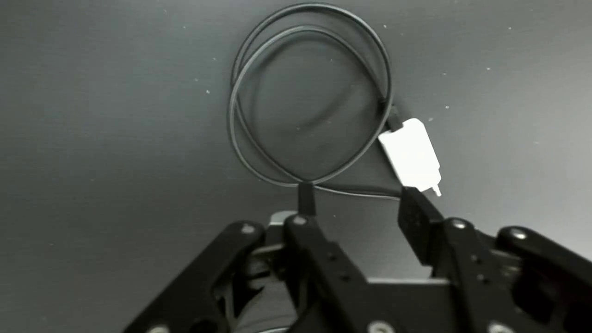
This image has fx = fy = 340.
**How wide must the gripper open to fit around the plug?**
4.1 centimetres.

